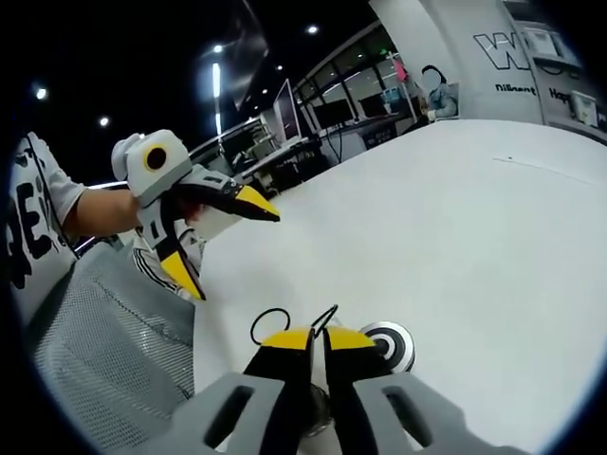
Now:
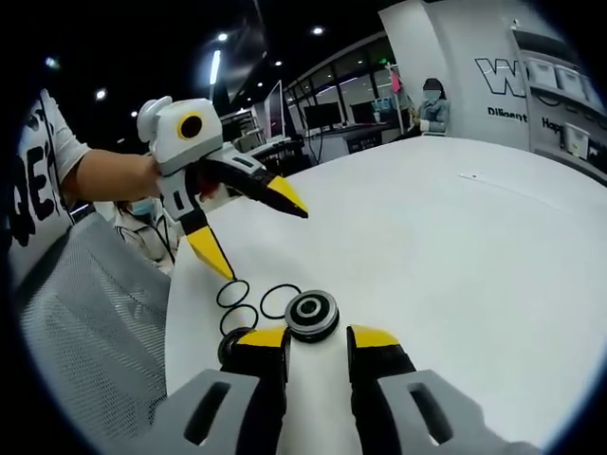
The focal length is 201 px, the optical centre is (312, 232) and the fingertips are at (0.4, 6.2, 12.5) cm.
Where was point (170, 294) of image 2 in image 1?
[194, 323]
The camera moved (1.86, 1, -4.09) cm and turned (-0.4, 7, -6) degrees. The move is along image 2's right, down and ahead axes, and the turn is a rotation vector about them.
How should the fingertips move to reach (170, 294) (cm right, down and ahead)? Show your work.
Same point in image 1: (194, 323)
Lens distortion: too large to triangulate
Depth by eye ≈ 23.7 cm
Right of the camera ≈ -21.5 cm
Down from the camera ≈ 9.3 cm
Offset = (right, down, depth) - fingertips = (-21.5, 9.3, 23.7) - (0.4, 6.2, 12.5) = (-21.9, 3.1, 11.2) cm
Between the fingers? no
